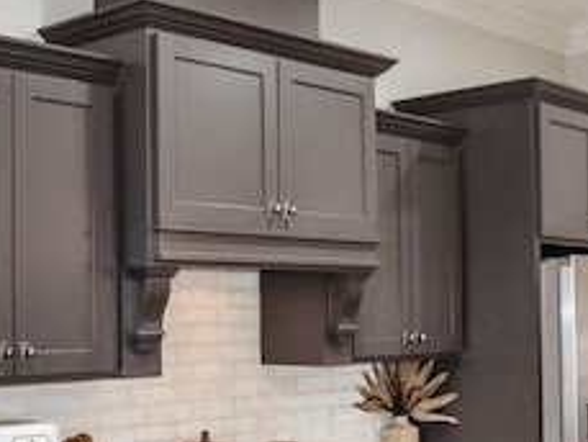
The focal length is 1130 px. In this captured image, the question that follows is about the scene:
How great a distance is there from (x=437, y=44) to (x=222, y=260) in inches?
88.1

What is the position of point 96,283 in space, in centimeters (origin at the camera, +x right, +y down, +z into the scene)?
(-58, 19, 331)

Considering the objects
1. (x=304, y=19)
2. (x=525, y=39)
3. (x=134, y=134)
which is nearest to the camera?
(x=134, y=134)

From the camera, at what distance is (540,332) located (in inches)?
178

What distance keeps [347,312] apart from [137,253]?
107 cm

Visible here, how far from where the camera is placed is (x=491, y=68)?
5.65 meters

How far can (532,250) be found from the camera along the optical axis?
180 inches

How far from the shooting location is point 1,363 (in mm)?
3048

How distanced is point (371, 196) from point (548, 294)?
96 cm

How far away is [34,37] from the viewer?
11.7 ft

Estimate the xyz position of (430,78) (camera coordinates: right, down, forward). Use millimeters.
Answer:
(618, -646, 5238)

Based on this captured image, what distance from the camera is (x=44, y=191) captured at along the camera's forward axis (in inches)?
126

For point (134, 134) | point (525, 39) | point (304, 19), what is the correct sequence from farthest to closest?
point (525, 39) > point (304, 19) > point (134, 134)

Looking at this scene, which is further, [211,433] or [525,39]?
[525,39]

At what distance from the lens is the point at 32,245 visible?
3.14m

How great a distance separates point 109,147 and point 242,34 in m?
0.58

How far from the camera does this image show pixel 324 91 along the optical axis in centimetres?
390

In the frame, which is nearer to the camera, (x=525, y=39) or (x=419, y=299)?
(x=419, y=299)

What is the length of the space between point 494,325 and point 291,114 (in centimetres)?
145

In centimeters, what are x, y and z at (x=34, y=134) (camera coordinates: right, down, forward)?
(-73, -24, 317)

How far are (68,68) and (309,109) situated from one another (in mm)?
911

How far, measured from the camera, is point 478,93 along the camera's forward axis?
4.74 m
